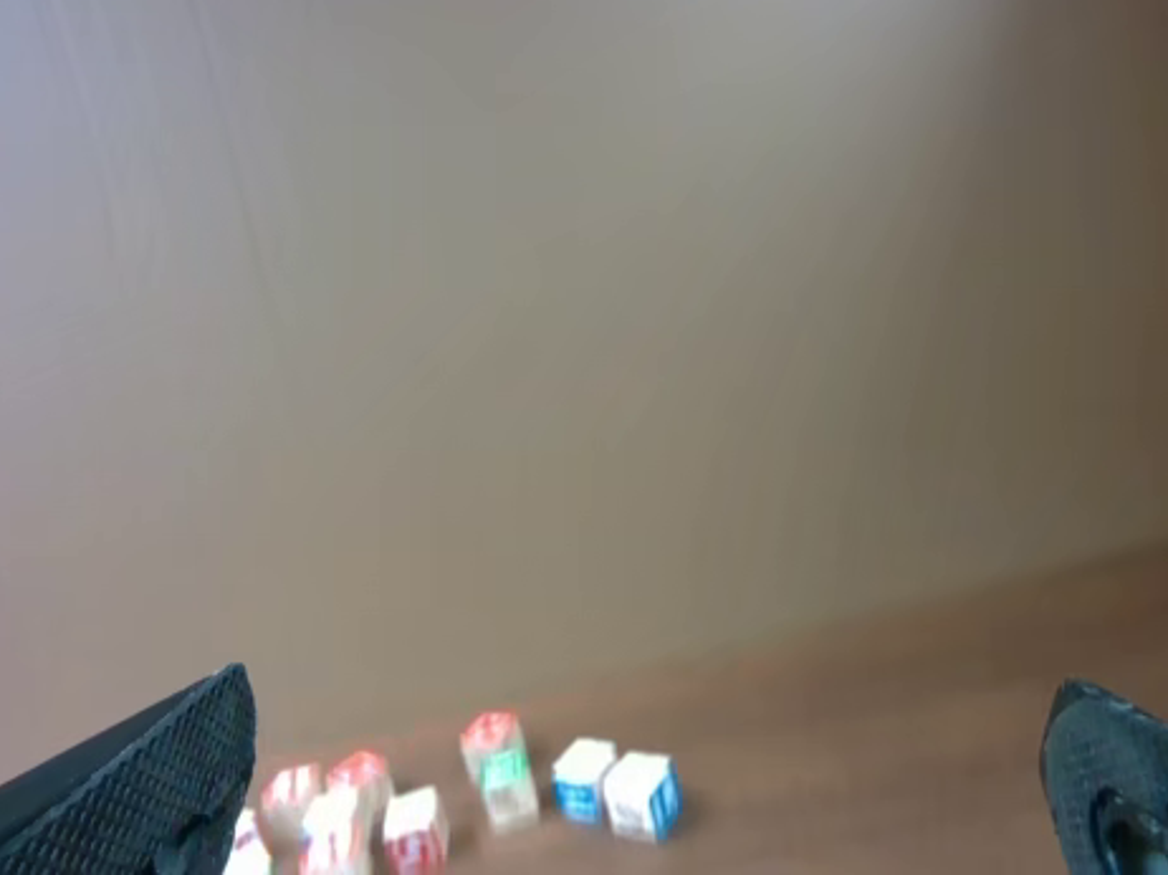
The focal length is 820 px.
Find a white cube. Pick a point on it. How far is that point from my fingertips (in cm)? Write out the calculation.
Where the fingertips would meet: at (647, 718), depth: about 9.5 cm
White cube: at (643, 785), depth: about 45.8 cm
Ahead = object depth - fingertip depth = 45.8 - 9.5 = 36.3 cm
Right of the fingertips: about -0.3 cm
Down from the fingertips: about 17.1 cm
Straight-line distance = sqrt(ahead^2 + right^2 + down^2) = sqrt(36.3^2 + (-0.3)^2 + 17.1^2) = 40.1 cm
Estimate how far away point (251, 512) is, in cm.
62.2
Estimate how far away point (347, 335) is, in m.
0.601
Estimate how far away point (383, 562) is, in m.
0.635
